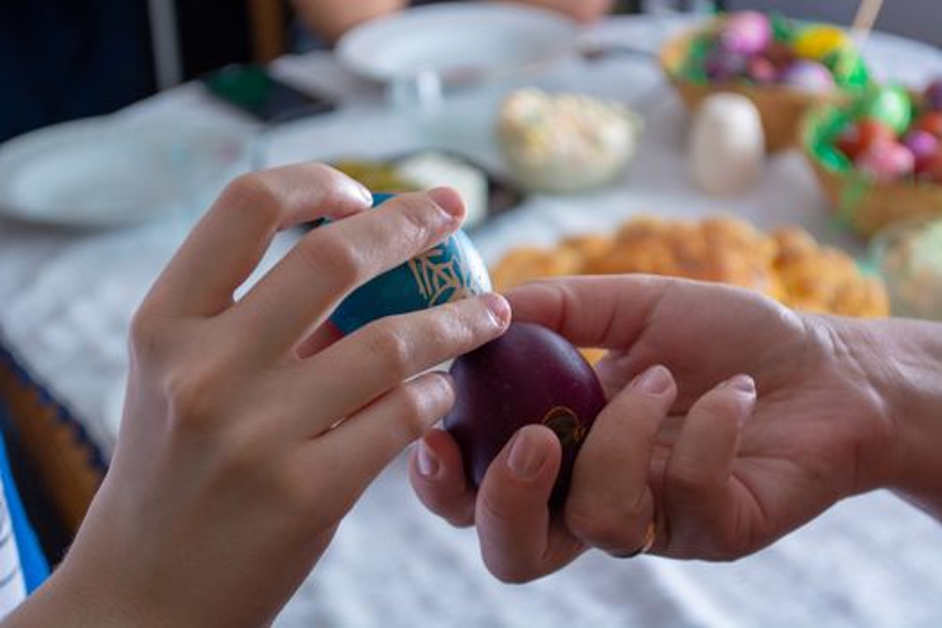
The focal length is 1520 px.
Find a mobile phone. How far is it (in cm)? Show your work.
Location: (262, 94)
Edges: (201, 78), (332, 110)
Size in the image = √((332 − 201)² + (110 − 78)²) = 135 px
Actual size ≈ 13.0 cm
Depth = focal length × actual size / size in the image = 1520 × 13.0 / 135 = 146.4 cm
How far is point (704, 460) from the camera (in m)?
0.825
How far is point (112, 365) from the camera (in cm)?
110.4
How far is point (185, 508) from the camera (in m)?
0.762
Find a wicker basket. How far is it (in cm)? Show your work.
Location: (763, 97)
Edges: (661, 58), (801, 121)
Size in the image = √((801 − 661)² + (121 − 58)²) = 154 px
Actual size ≈ 13.5 cm
Depth = focal length × actual size / size in the image = 1520 × 13.5 / 154 = 133.2 cm
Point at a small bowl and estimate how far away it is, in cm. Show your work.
Location: (566, 140)
Edges: (497, 137), (637, 144)
Size in the image = √((637 − 497)² + (144 − 137)²) = 140 px
Actual size ≈ 12.0 cm
Depth = focal length × actual size / size in the image = 1520 × 12.0 / 140 = 130.3 cm
